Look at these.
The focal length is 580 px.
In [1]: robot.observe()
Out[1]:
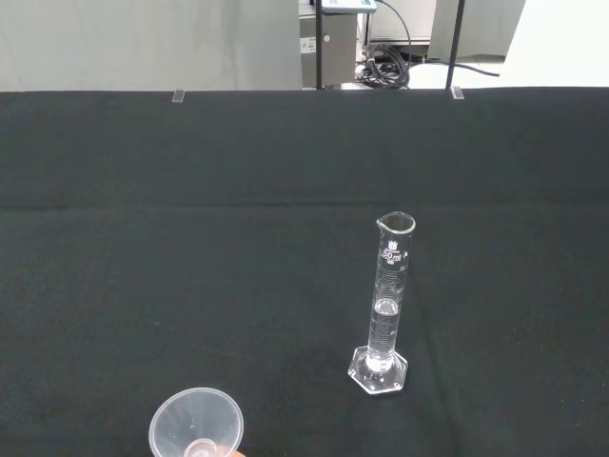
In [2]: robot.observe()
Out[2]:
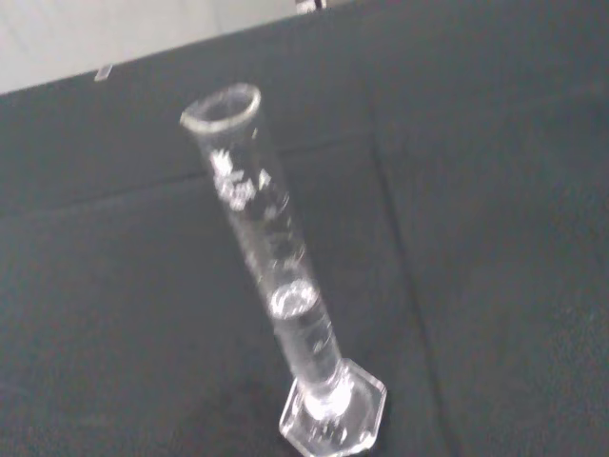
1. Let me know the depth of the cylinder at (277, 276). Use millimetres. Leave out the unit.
255
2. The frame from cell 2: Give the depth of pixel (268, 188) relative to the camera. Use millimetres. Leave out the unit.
226
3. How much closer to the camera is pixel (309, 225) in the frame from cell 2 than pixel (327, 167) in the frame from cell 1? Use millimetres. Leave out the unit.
408
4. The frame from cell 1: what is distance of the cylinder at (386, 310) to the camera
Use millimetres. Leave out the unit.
525
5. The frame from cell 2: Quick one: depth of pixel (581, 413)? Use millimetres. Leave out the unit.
304
